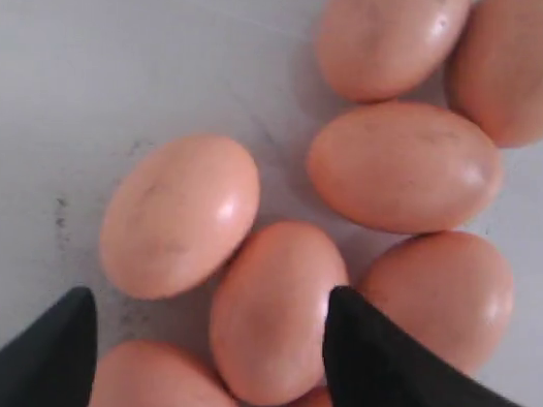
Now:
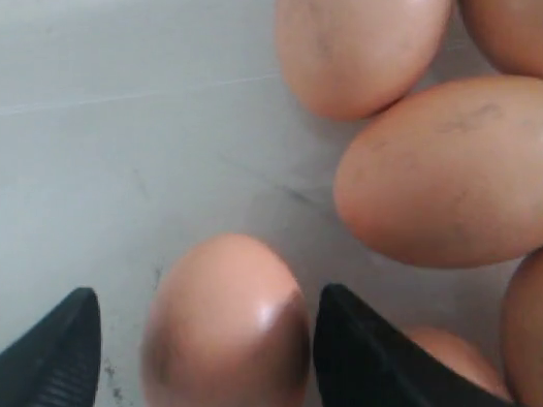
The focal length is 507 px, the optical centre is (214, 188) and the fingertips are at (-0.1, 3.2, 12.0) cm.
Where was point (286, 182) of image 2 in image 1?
[264, 122]
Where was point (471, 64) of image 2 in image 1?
[432, 95]
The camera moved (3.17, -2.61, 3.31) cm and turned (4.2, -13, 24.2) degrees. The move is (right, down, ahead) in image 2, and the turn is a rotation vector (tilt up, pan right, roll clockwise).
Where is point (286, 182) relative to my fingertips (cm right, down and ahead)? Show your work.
Match in image 1: (264, 122)
Lens distortion: small
With the camera's turn undone = (264, 122) rotated by (-4.2, 13, -24.2) degrees = (355, 117)
Disparity in x = 355 - 286 = 69 px
Pixels from centre = 355 - 214 = 141 px
Depth = (focal length · move right - pixels from centre · move ahead) / disparity = (507 · 3.17 - 141 · 3.31) / 69 = (1607.19 - 466.71) / 69 = 1140.48 / 69 = 16.5 cm
Right of the camera = (x - centre x) · depth / focal length = (286 - 214) · 16.5 / 507 = 2.3 cm
Down from the camera = (y - centre y) · depth / focal length = (182 - 188) · 16.5 / 507 = -0.2 cm
Offset = (right, down, depth) - fingertips = (2.3, -0.2, 16.5) - (-0.1, 3.2, 12.0) = (2.4, -3.4, 4.5) cm
Is that point where the fingertips would close? no
